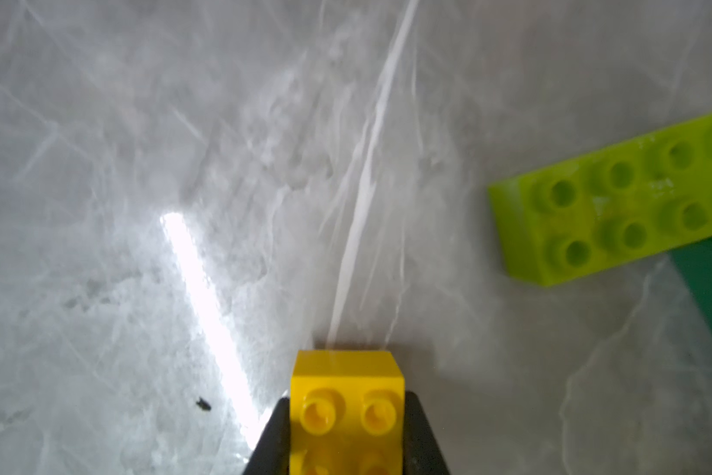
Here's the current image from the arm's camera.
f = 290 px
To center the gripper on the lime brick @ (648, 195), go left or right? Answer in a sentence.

The lime brick @ (648, 195) lies to the gripper's right.

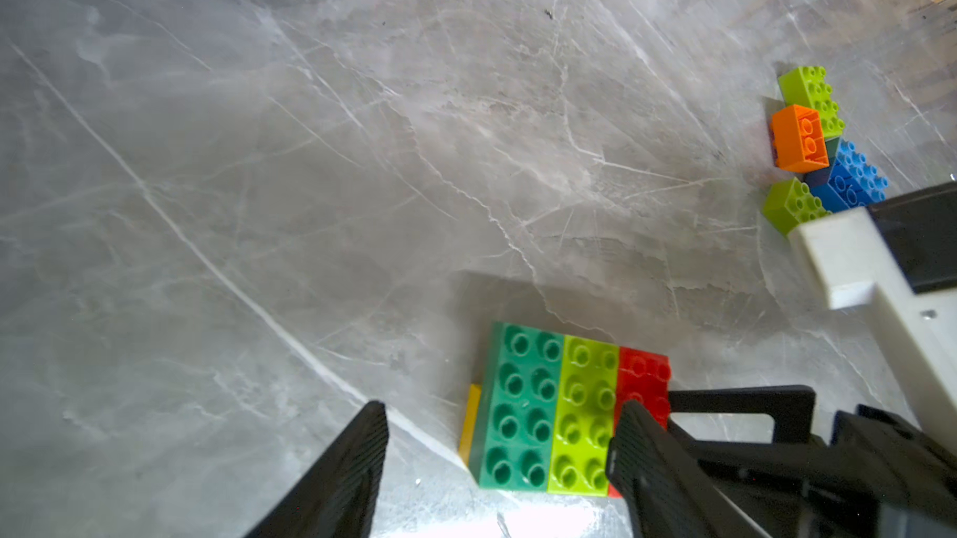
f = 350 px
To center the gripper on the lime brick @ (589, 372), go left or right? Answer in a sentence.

The lime brick @ (589, 372) lies to the gripper's right.

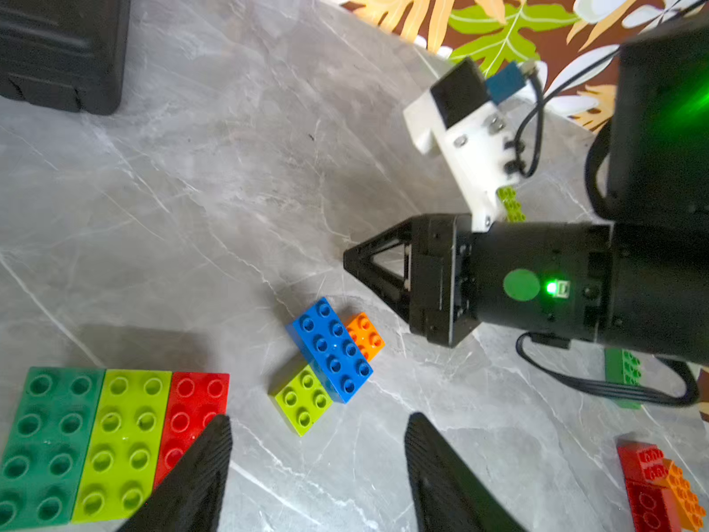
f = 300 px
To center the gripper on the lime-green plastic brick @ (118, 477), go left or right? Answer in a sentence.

The lime-green plastic brick @ (118, 477) lies to the gripper's left.

